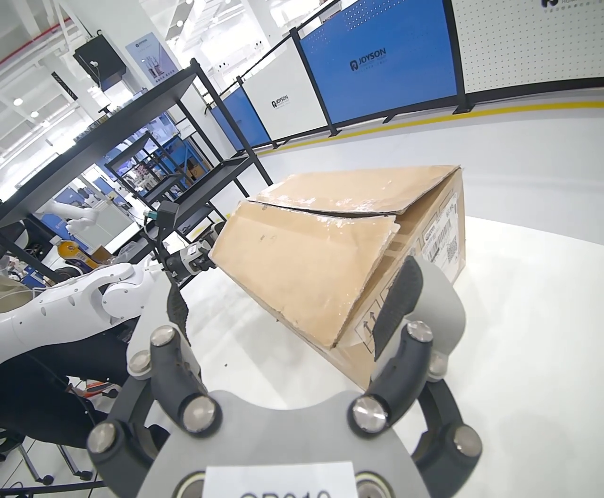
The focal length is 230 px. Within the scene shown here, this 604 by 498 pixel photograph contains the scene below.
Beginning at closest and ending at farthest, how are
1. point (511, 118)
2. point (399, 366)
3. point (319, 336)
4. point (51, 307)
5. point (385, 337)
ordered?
point (399, 366)
point (385, 337)
point (319, 336)
point (51, 307)
point (511, 118)

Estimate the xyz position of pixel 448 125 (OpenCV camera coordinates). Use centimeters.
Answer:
(129.3, -100.8, 181.2)

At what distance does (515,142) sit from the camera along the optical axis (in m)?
1.300

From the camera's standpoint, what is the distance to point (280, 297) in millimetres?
238

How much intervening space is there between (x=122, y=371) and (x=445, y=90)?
112.91 inches

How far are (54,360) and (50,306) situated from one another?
1.364 feet

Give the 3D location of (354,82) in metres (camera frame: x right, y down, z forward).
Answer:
(0.649, -1.782, 2.387)

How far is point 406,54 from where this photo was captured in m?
1.879

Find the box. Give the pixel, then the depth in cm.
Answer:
[302, 265], 24.4 cm

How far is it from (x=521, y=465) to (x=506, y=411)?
4.5 cm

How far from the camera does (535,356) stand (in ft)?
0.704

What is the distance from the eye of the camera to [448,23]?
1524mm

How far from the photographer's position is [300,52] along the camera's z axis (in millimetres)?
2496

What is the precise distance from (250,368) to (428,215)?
0.366 meters

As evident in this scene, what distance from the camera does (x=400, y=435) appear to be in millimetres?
235

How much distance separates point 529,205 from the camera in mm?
989

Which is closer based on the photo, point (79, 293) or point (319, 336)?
point (319, 336)

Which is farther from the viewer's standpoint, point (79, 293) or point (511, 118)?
point (511, 118)
